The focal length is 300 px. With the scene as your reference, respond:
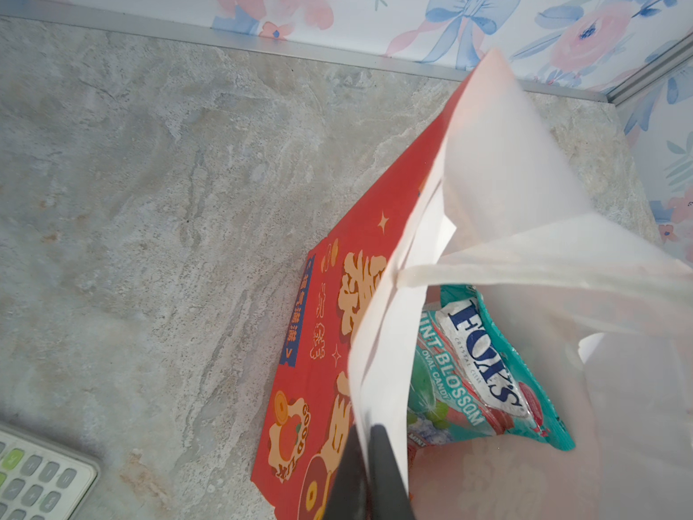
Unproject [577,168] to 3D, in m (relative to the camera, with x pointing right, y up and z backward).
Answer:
(0.435, 0.161, -0.529)

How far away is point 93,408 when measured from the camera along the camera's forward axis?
0.25 m

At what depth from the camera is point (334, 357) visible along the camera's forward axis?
0.14 metres

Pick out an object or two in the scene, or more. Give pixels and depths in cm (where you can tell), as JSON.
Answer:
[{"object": "calculator", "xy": [8, 475]}, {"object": "teal snack packet", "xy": [473, 364], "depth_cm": 18.2}]

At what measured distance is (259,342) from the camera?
29.6cm

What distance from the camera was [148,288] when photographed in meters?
0.28

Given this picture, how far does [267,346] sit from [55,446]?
6.12 inches

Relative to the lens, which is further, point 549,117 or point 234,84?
point 549,117

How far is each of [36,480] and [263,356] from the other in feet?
0.53

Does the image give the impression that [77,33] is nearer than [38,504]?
No

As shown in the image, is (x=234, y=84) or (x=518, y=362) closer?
(x=518, y=362)

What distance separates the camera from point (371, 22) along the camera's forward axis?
0.41 meters

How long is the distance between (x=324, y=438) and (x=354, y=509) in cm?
6.7

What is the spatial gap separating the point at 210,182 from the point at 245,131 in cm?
6.9

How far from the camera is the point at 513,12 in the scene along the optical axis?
42.9 cm

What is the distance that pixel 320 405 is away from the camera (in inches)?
5.58

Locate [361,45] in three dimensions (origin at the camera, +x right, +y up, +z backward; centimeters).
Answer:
(2.3, 28.5, -43.3)

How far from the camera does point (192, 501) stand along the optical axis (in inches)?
9.96
